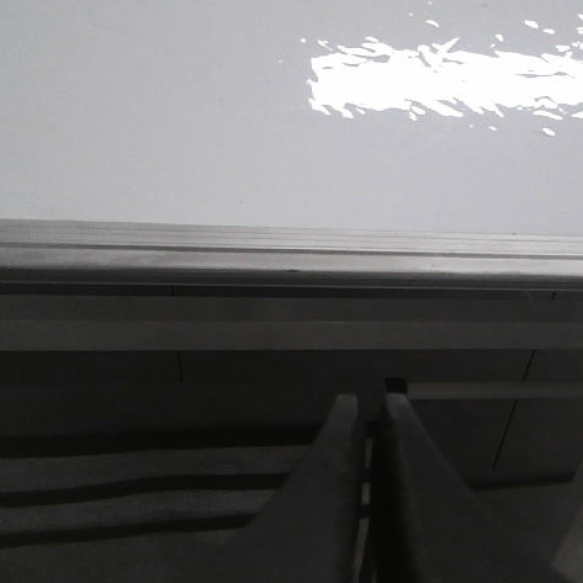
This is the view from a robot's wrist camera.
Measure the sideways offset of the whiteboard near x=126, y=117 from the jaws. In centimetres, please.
Should be 9.3 centimetres left.

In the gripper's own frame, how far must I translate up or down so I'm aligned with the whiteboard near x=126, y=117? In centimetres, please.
Move the gripper 4.3 centimetres up.

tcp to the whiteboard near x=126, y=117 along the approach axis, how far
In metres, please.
About 0.146 metres along the axis.

